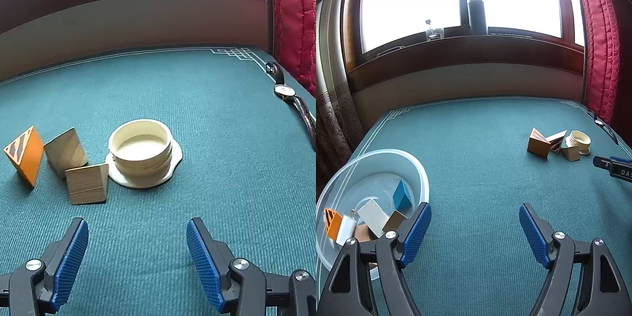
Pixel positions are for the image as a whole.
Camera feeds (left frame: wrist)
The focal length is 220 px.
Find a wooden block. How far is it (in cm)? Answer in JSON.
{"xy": [88, 189], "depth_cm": 16.0}
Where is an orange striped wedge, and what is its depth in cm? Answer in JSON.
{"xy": [26, 155], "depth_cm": 17.6}
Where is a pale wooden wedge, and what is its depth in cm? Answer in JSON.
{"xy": [66, 151], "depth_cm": 16.7}
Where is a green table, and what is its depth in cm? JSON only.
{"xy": [244, 200], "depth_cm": 14.2}
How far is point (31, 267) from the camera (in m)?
0.071
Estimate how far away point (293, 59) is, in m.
0.255
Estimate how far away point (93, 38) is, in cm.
42.8
